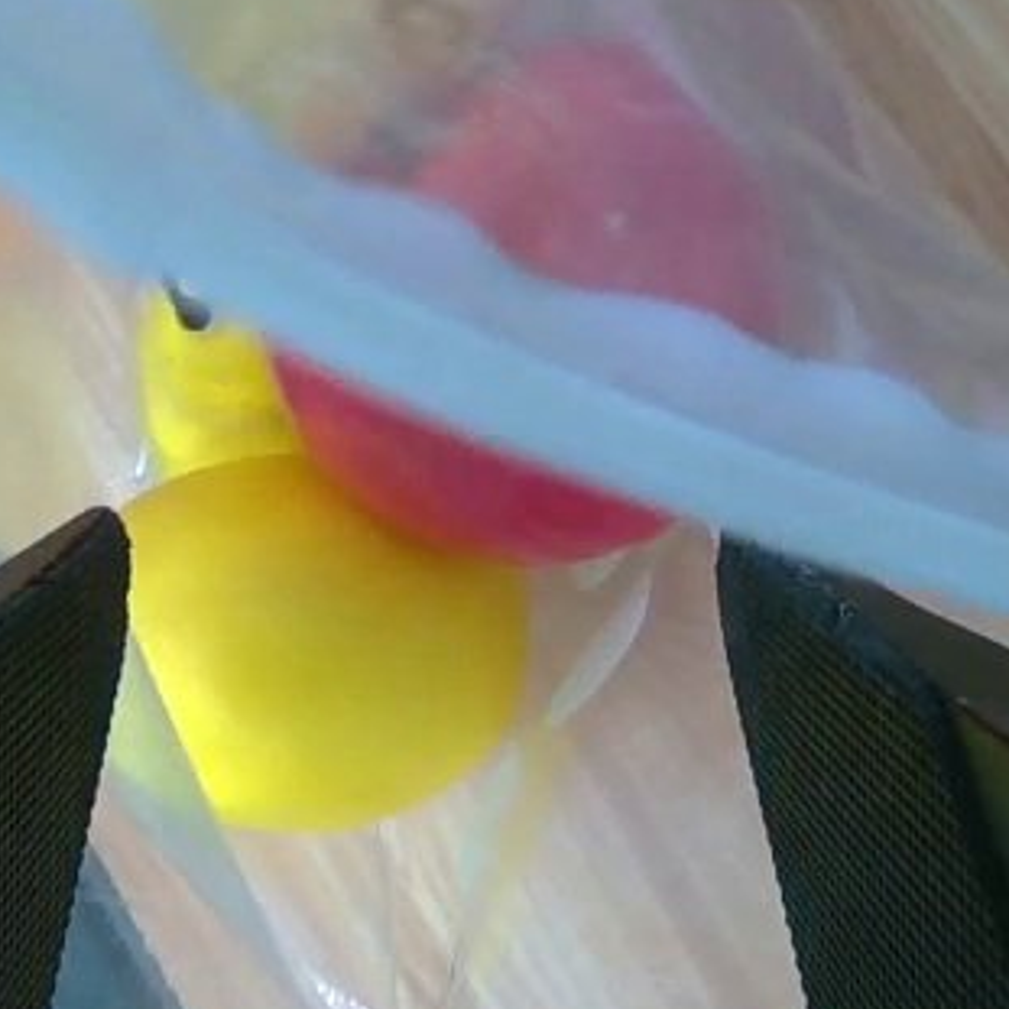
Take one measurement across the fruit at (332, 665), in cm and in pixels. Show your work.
Physical size ≈ 5.8 cm
Edges: (321, 479), (343, 826)
Apparent size = √((343 − 321)² + (826 − 479)²) = 348 px
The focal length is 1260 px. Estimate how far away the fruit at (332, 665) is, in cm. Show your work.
Distance from the camera = focal length × physical size / apparent size = 1260 × 5.8 / 348 = 21.0 cm
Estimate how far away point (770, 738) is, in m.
0.131
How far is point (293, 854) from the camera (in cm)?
30.4
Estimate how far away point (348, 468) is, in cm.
21.0
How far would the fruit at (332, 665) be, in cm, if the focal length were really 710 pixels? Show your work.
Distance from the camera = focal length × physical size / apparent size = 710 × 5.8 / 348 = 11.8 cm
